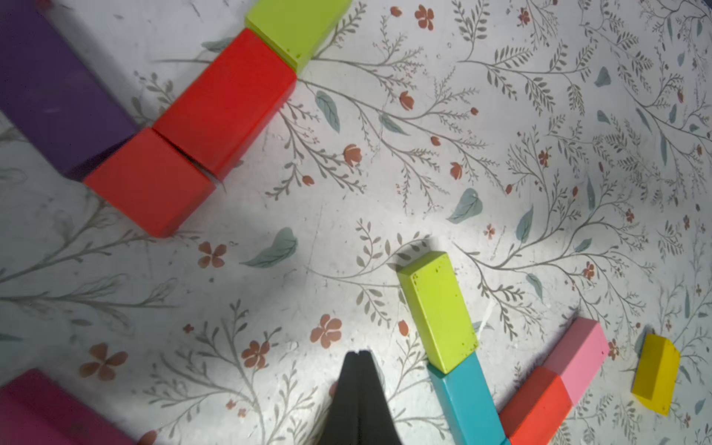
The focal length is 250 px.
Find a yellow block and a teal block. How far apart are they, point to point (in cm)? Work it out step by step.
Yellow block: pixel (428, 282), depth ≈ 14.2 cm
Teal block: pixel (461, 386), depth ≈ 14.7 cm
Gap across the image ≈ 6.2 cm
Depth gap = 14.7 - 14.2 = 0.5 cm
Total distance = sqrt(gap across the image^2 + depth gap^2) = sqrt(6.2^2 + 0.5^2) = 6.2 cm
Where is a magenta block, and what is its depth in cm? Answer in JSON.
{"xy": [577, 357], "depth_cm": 19.0}
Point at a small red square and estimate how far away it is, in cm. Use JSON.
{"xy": [147, 180], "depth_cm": 9.6}
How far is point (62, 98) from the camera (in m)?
0.090
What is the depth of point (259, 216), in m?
0.125
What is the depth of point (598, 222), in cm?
23.4
